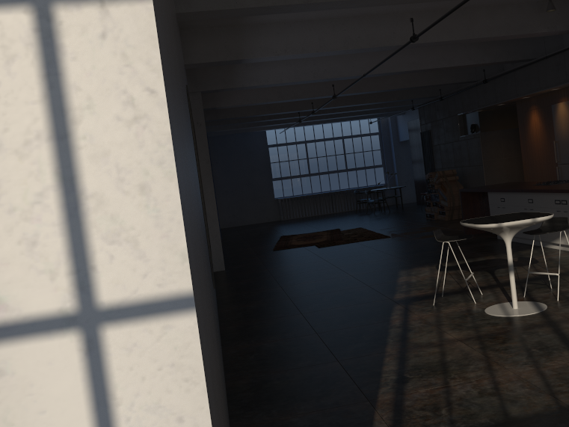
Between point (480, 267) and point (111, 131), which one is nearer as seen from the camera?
point (111, 131)

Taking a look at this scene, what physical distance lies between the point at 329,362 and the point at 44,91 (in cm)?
476

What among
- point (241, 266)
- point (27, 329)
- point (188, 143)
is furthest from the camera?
point (241, 266)

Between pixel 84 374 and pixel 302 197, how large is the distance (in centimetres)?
2477

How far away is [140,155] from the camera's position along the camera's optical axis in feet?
4.35

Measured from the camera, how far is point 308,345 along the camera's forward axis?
6418 mm

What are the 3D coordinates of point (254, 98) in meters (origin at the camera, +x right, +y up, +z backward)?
(-0.70, 2.72, -15.75)

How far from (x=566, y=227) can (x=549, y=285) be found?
0.92 meters

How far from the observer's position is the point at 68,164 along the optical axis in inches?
51.7

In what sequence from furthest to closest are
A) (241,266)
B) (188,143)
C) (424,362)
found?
(241,266) → (424,362) → (188,143)

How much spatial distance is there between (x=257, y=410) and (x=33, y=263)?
12.3 ft

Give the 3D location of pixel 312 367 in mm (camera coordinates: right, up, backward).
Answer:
(239, -1313, -5654)

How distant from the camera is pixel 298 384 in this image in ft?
17.2

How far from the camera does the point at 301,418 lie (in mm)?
4508

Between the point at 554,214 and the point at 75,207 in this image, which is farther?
the point at 554,214

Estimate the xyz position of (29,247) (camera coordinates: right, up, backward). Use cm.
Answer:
(-48, -6, -131)

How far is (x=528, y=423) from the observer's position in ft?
12.6

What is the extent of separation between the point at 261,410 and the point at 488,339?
2186 mm

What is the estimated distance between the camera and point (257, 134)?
26.0 m

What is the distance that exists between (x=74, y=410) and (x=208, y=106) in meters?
14.7

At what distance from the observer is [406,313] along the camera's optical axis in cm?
713

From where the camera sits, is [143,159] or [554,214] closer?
[143,159]

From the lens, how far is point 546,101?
534 inches
